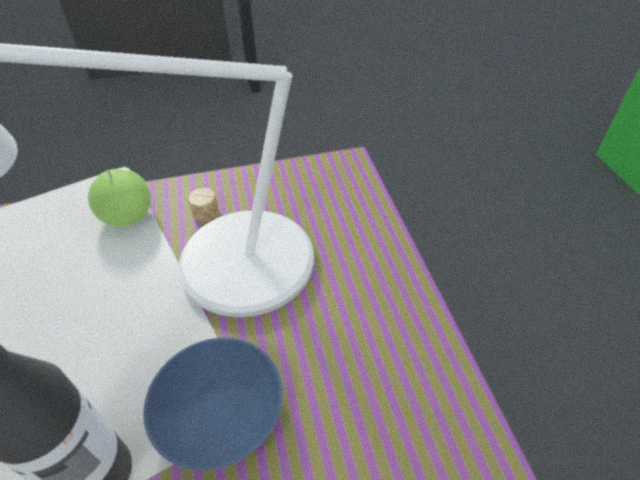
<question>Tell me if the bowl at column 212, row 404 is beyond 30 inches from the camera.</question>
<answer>No</answer>
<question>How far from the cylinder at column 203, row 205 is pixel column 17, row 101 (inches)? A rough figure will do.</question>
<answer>About 89 inches, straight-line.</answer>
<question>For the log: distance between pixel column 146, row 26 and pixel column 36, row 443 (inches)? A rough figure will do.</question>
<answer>~96 inches</answer>
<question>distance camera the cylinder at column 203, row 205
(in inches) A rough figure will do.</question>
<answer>The depth is 23 inches.</answer>
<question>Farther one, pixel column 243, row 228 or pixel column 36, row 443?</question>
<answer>Pixel column 243, row 228, by depth.</answer>
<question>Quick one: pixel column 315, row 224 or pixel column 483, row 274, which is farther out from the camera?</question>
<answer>It's pixel column 483, row 274.</answer>
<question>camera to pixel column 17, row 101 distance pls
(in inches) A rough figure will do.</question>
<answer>Approximately 91 inches.</answer>
